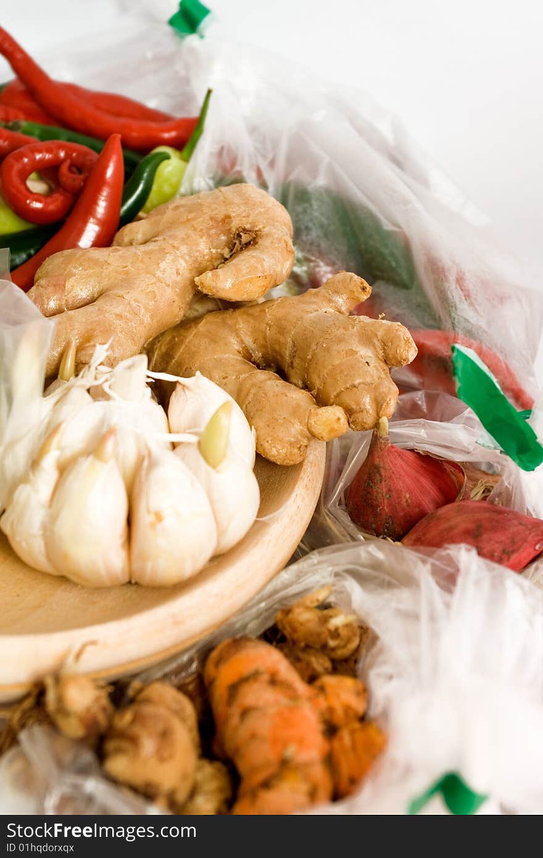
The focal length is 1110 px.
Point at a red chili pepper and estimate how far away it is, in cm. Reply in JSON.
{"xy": [87, 213], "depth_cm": 37.6}
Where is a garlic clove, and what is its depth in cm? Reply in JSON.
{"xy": [91, 520], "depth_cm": 25.9}
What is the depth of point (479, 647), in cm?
25.6
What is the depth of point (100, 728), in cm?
24.2
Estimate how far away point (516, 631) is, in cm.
26.0
